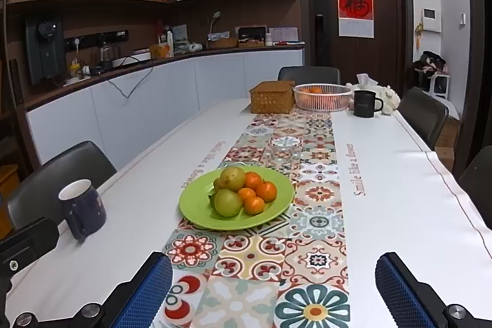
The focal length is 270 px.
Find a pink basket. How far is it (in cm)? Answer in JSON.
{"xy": [334, 97], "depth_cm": 103.3}
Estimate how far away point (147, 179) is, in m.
0.627
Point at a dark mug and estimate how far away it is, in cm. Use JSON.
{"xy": [84, 210], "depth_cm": 41.2}
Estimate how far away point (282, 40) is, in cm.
210.8
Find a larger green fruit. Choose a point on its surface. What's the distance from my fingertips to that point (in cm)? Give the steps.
Where the fingertips would meet: at (276, 250), depth: about 12.9 cm
Larger green fruit: at (227, 204), depth: about 45.2 cm
Ahead = object depth - fingertip depth = 45.2 - 12.9 = 32.3 cm
Right of the fingertips: about -8.0 cm
Down from the fingertips: about 1.0 cm
Straight-line distance = sqrt(ahead^2 + right^2 + down^2) = sqrt(32.3^2 + (-8.0)^2 + 1.0^2) = 33.3 cm
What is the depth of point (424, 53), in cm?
189.6
